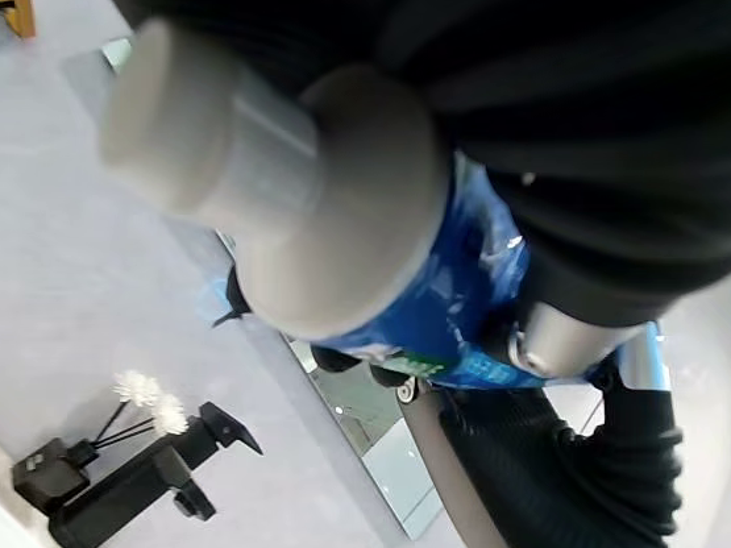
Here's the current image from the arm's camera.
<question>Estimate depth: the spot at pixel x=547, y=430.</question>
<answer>That's 19.4 cm.</answer>
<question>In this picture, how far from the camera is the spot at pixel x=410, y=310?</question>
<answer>Approximately 10.3 cm.</answer>
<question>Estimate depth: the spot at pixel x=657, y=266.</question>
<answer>The spot at pixel x=657, y=266 sits about 6.7 cm away.</answer>
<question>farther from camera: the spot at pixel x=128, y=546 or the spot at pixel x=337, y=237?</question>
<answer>The spot at pixel x=128, y=546 lies farther out.</answer>
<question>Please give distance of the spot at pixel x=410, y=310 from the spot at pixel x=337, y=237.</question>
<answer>About 4.0 cm, straight-line.</answer>
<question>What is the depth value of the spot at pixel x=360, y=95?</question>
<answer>About 6.8 cm from the camera.</answer>
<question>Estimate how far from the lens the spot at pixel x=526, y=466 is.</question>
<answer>I'd estimate 18.3 cm.</answer>
